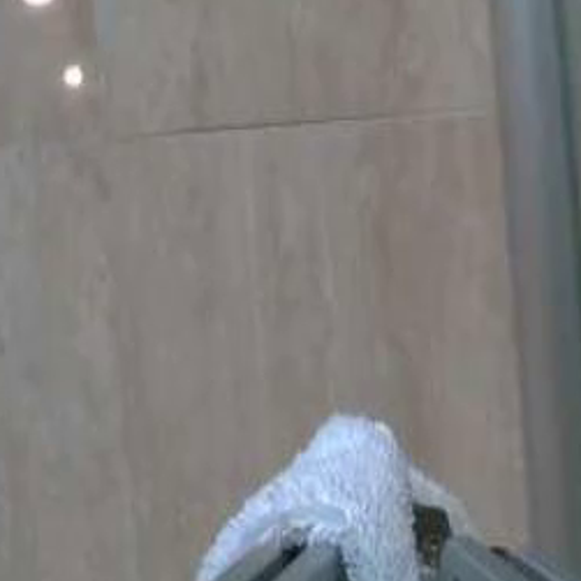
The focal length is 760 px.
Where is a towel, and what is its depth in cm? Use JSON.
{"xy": [334, 503], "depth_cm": 17.3}
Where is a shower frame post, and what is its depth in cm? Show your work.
Position in the image: (524, 130)
Edges: (502, 151), (571, 145)
Span in pixels = sqrt((571 - 502)^2 + (151 - 145)^2) = 69 px
Physical span ≈ 4.6 cm
Distance = focal length * physical span / span in pixels = 760 * 4.6 / 69 = 50.7 cm
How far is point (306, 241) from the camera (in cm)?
48.2
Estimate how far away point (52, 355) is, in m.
0.443
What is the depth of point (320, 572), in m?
0.156
